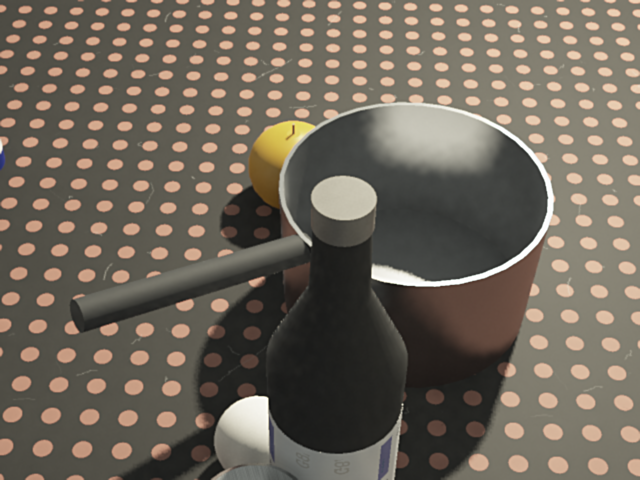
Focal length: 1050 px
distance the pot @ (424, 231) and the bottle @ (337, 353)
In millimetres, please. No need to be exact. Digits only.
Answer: 384
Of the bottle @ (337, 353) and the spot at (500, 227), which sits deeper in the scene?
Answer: spot at (500, 227)
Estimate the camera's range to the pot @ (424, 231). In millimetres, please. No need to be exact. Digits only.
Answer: 894
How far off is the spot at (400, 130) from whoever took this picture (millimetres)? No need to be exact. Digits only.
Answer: 855
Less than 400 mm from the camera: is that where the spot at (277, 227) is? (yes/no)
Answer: No
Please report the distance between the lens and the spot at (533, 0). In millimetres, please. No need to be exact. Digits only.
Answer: 1165
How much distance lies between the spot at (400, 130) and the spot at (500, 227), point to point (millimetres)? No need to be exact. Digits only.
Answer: 116
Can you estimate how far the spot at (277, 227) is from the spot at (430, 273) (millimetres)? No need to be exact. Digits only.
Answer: 139
